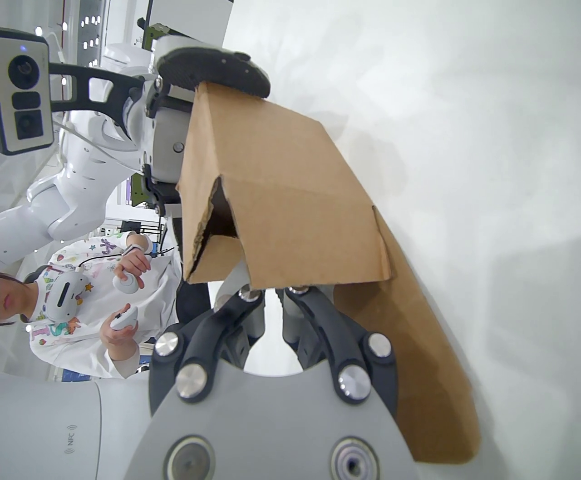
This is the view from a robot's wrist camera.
Prompt: Report the depth value at the spot at 321,457.
A. 18.1 cm B. 4.5 cm C. 9.0 cm
Response: B.

Prompt: What distance is the spot at 420,337 from the camera at?
A. 14.6 cm B. 8.4 cm
Response: B.

Prompt: Find the real distance, not the image one, between the spot at 420,337 and the spot at 405,219.
A. 2.3 cm B. 4.9 cm
Response: B.

Prompt: The spot at 269,255 is how far from the spot at 321,457?
A. 5.7 cm B. 8.3 cm C. 18.1 cm D. 12.3 cm
Response: A.

Prompt: I need to know if the spot at 269,255 is closer than 6 cm to the camera.
A. Yes B. No
Response: B.

Prompt: how far away is the spot at 336,54 from the camera in this shot
A. 24.8 cm B. 13.9 cm C. 7.8 cm
Response: B.

Prompt: how far away is the spot at 452,88 from the camera in this shot
A. 1.6 cm B. 8.0 cm C. 2.7 cm D. 4.7 cm
Response: B.

